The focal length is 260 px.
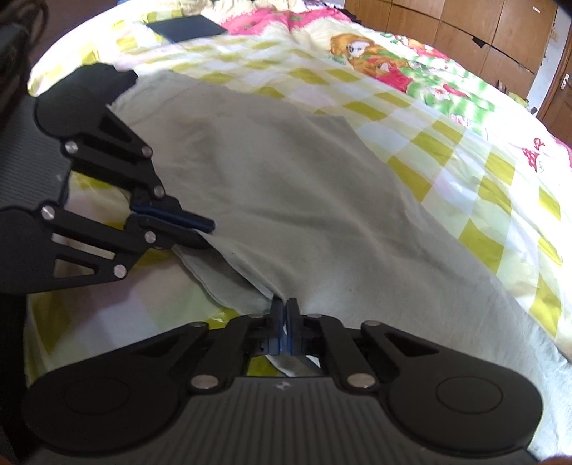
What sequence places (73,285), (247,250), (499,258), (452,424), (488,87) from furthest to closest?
(488,87)
(499,258)
(247,250)
(73,285)
(452,424)

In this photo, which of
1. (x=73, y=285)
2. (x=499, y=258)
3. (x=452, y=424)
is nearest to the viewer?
(x=452, y=424)

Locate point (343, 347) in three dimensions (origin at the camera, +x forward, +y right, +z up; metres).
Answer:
(0.074, 0.018, -0.032)

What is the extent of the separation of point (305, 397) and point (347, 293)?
0.470 ft

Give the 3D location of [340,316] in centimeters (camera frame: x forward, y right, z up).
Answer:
(17.5, 3.9, -5.2)

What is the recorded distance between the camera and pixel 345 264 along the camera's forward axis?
201 mm

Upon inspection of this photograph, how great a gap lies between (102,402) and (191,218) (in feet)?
0.49

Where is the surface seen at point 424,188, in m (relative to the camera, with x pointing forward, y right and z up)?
(0.261, 0.155, 0.056)

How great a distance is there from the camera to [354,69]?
507 millimetres

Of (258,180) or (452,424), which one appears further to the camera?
(258,180)

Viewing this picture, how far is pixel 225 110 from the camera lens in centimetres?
30.2

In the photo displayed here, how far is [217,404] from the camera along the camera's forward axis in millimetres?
48

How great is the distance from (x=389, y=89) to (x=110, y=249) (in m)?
0.53

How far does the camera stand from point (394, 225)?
225mm

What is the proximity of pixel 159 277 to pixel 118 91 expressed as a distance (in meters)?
0.39

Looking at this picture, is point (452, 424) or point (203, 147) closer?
point (452, 424)

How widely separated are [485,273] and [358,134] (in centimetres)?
21.3

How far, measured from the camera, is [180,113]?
30.2cm

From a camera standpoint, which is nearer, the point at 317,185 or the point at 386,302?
the point at 386,302

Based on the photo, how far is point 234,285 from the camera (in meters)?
0.17

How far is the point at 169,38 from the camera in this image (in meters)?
0.54

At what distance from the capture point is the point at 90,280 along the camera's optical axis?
0.12m

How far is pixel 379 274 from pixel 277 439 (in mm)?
180
